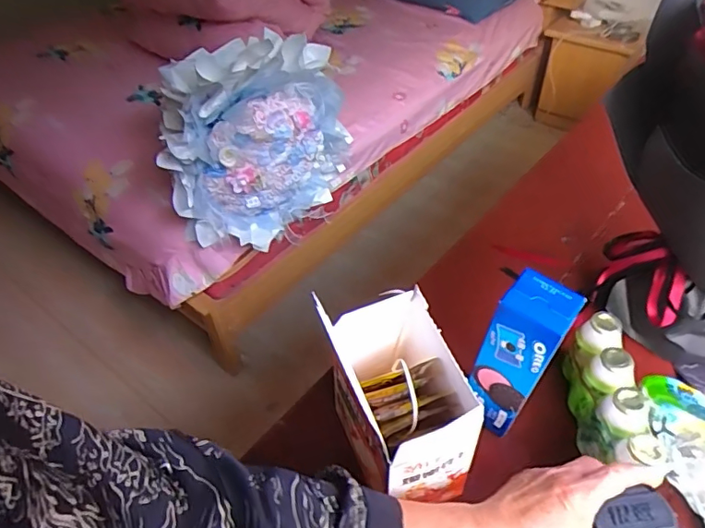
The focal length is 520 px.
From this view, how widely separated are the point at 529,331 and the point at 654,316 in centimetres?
22.7

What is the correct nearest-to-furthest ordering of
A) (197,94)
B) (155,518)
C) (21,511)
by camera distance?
(21,511) → (155,518) → (197,94)

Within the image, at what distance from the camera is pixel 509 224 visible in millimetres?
747

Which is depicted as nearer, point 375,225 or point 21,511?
point 21,511

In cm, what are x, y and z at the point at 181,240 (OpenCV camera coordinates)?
(-43.0, -5.9, 130.6)

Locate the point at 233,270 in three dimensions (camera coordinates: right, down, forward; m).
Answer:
(-0.321, 0.016, 1.398)

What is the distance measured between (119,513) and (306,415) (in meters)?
0.31

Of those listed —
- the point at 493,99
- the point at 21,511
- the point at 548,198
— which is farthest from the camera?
the point at 493,99

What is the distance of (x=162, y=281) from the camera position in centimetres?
136.2

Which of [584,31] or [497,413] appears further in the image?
[584,31]

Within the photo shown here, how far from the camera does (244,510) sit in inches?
13.35

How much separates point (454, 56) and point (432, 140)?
34.8 cm

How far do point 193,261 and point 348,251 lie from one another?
2.370ft

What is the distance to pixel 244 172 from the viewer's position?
3.923 feet

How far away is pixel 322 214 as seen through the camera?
58.50 inches

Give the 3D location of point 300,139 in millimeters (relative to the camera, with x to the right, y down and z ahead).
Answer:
(-126, -300, 1257)

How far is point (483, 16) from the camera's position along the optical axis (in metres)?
2.34

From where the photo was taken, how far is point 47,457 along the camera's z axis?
0.24 m

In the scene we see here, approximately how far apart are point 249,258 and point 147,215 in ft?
0.95

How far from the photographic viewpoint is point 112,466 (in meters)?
0.27

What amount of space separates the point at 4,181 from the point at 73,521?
7.638 feet

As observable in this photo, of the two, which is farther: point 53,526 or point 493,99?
point 493,99

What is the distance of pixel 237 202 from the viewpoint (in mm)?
1266
